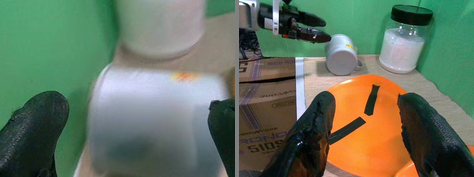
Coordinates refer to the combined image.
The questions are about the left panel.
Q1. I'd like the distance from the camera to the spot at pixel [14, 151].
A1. 63 mm, roughly.

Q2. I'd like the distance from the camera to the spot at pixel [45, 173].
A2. 75 mm, roughly.

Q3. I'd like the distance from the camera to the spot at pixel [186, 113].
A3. 125 mm, roughly.

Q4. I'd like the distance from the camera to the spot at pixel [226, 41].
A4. 316 mm, roughly.

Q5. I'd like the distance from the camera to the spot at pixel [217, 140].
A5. 92 mm, roughly.

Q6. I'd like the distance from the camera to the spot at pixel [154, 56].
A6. 286 mm, roughly.

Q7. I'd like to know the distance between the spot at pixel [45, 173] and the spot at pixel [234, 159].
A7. Straight line: 66 mm.

